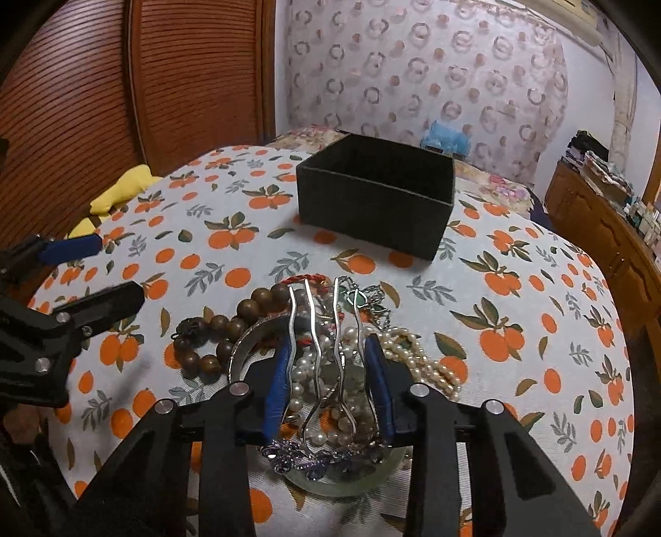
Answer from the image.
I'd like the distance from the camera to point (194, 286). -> Around 17.9 cm.
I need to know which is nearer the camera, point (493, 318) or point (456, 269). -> Point (493, 318).
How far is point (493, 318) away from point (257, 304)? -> Around 17.1 cm.
